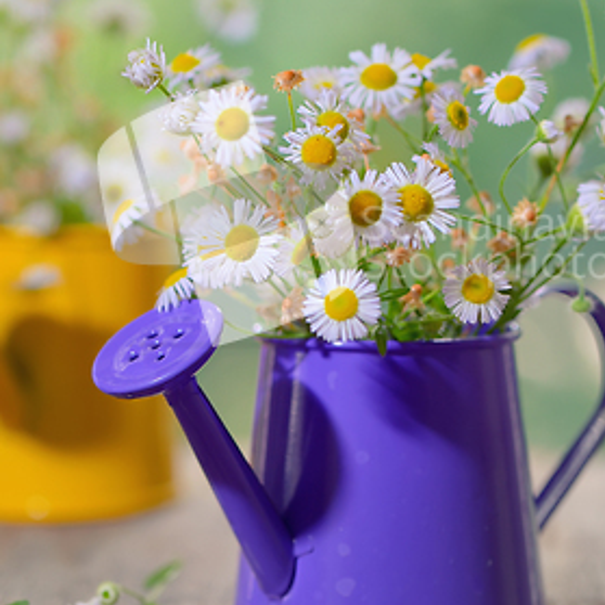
Find the distance between the watering can handle at (601, 410) and the watering can rim at (397, 343). Measure in inches. No need to be exact.
~3 inches

Which is closer to where the photo was taken from, the bouquet of daisies at (421, 202) or the watering can handle at (601, 410)?
The bouquet of daisies

